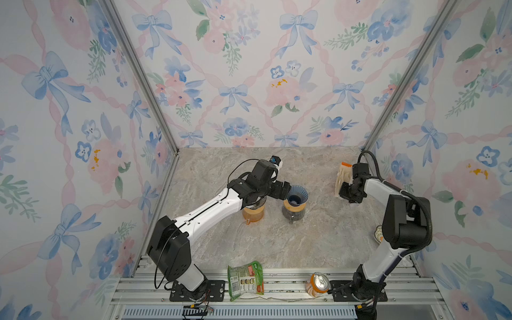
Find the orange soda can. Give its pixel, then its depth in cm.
(318, 280), 68.2 cm
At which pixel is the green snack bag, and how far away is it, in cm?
(247, 279), 75.1 cm
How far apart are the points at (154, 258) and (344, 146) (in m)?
1.168
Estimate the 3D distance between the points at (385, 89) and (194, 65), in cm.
91.1
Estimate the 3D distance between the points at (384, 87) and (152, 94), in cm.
111.9
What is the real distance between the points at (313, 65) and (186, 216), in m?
0.828
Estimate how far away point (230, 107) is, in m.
1.046
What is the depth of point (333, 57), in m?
0.861
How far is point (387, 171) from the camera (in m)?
1.073
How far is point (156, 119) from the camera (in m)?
1.051
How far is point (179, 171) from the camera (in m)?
1.129
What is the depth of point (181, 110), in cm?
106.0
